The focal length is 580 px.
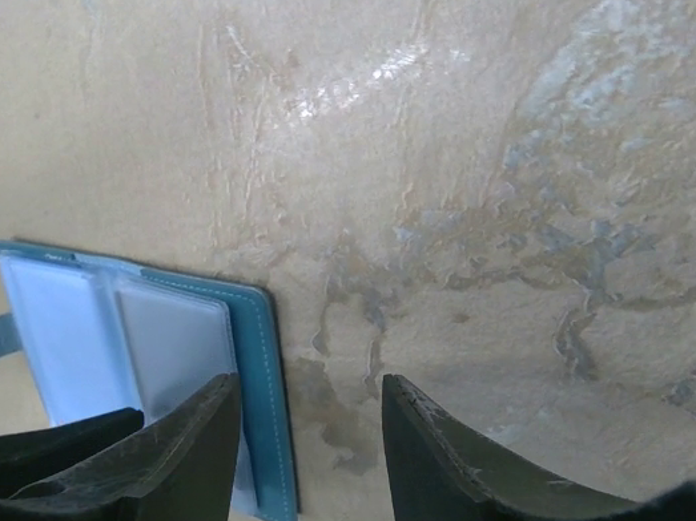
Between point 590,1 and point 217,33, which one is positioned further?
point 217,33

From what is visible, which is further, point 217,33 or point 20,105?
point 20,105

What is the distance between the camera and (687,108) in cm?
11.5

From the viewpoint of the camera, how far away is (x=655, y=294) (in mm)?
129

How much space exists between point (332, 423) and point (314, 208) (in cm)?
7.7

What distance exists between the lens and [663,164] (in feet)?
0.394

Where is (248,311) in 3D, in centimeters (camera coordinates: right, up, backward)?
(-3.3, -1.7, -19.0)

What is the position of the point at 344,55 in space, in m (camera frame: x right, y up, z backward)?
(-0.001, 0.051, -0.146)

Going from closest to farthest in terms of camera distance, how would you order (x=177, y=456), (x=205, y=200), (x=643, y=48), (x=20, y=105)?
1. (x=177, y=456)
2. (x=643, y=48)
3. (x=205, y=200)
4. (x=20, y=105)

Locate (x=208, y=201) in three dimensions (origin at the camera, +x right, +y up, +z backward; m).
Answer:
(-0.046, 0.019, -0.188)

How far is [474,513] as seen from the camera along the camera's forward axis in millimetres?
62

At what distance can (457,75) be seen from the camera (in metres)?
0.134

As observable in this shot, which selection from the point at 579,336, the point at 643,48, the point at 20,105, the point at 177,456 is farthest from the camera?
the point at 20,105

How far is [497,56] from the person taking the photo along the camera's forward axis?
0.422ft

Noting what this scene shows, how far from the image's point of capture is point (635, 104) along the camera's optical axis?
11.9 cm

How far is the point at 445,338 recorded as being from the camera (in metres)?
0.161

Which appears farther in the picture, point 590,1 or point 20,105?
point 20,105

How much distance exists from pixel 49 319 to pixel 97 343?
0.031 meters

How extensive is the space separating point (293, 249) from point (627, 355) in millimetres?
95

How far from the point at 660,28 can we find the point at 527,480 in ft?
0.286

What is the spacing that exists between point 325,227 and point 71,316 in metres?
0.142

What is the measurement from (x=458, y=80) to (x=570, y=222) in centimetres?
4.1

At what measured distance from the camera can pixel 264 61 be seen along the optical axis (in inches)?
6.25
